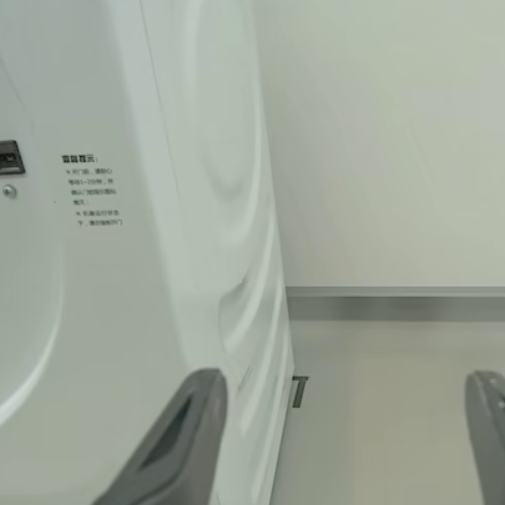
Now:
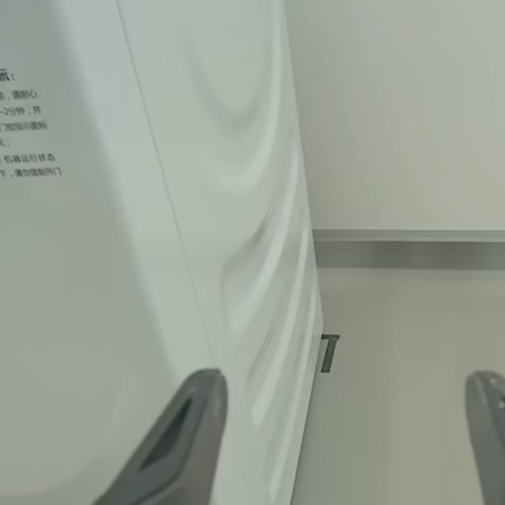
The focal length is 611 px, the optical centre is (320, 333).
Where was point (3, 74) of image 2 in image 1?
[90, 157]
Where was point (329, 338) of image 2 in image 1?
[299, 379]
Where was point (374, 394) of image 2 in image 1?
[340, 425]
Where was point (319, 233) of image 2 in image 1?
[291, 289]
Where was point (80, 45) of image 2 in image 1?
[142, 140]
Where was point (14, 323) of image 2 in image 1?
[70, 335]
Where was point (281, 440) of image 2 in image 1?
[261, 455]
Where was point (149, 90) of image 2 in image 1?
[178, 169]
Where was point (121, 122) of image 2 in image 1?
[162, 191]
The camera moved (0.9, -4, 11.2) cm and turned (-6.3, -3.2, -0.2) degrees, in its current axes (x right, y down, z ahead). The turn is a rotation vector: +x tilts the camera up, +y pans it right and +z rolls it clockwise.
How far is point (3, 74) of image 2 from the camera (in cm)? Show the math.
In image 1: (90, 157)
Lens distortion: too large to triangulate
Depth by eye ~ 23.2 cm
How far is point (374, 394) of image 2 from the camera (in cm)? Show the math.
In image 1: (340, 425)
Lens distortion: small
Without the rotation = (340, 425) rotated by (6.3, 3.2, 0.2) degrees = (374, 357)
Shift in y = 357 - 394 = -37 px
Pixels from centre = 357 - 333 = 24 px
Depth = (focal length * move down - pixels from centre * move ahead) / shift = (611 * (-4) - 24 * 11.2) / (-37) = (-2444 - 268.8) / (-37) = -2712.8 / (-37) = 73.3 cm
